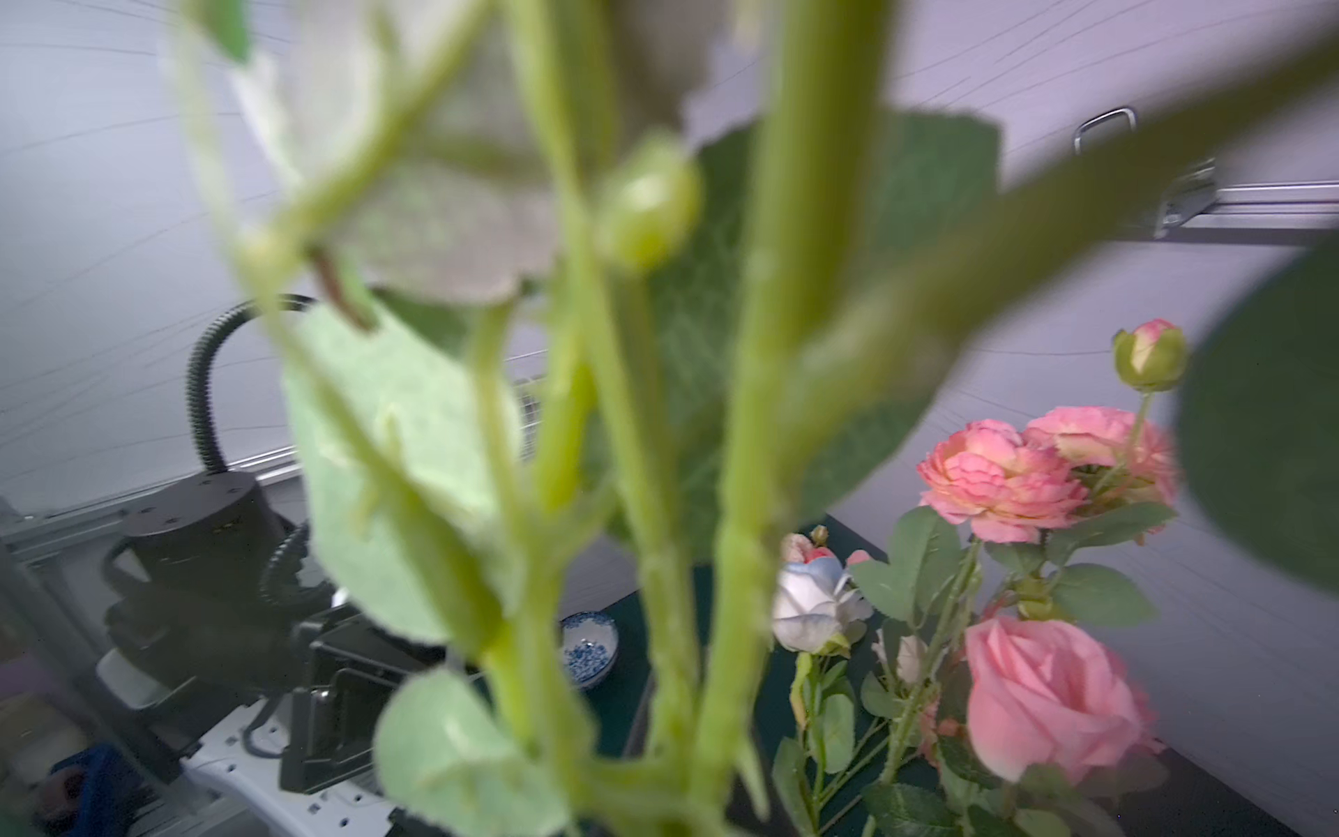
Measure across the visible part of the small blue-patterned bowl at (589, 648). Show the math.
Actual size ≈ 11.8 cm
Opposite edges: (589, 612), (592, 687)
Apparent size = √((592 - 589)² + (687 - 612)²) = 75 px
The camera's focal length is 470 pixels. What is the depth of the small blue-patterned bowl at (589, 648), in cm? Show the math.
Depth = focal length · actual size / apparent size = 470 · 11.8 / 75 = 73.9 cm
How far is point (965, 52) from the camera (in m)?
0.60
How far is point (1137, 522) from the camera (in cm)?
21.1
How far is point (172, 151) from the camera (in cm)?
47.5
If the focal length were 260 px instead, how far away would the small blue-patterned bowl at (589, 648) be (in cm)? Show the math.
Depth = focal length · actual size / apparent size = 260 · 11.8 / 75 = 40.9 cm
